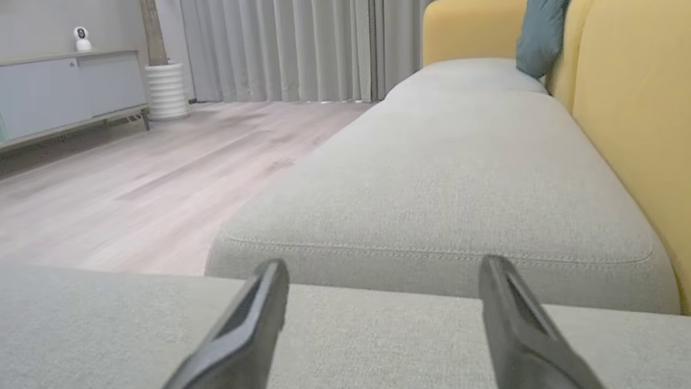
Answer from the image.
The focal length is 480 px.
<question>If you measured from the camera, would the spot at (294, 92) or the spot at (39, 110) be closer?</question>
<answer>spot at (39, 110)</answer>
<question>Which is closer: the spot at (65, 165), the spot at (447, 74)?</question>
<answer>spot at (447, 74)</answer>
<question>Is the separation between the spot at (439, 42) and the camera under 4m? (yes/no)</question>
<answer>yes</answer>
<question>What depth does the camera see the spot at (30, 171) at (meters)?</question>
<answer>2.35</answer>
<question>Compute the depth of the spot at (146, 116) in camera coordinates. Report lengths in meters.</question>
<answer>3.36</answer>
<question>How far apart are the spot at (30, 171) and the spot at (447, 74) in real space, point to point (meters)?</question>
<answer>1.99</answer>
